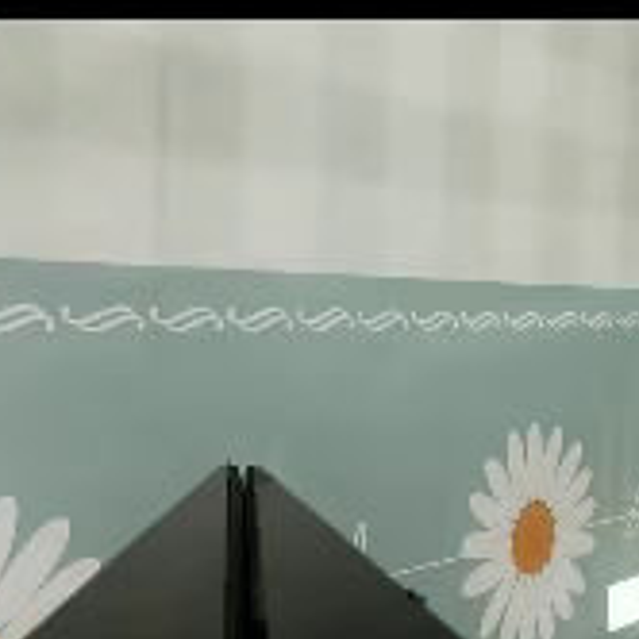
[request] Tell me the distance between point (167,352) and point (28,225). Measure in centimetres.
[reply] roughly 6.7cm
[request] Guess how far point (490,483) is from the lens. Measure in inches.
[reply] roughly 17.7in
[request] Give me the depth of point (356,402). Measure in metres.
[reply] roughly 0.388m
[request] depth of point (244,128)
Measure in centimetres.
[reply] roughly 34.7cm
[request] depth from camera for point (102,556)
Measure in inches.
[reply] roughly 12.1in
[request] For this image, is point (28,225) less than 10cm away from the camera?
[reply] no
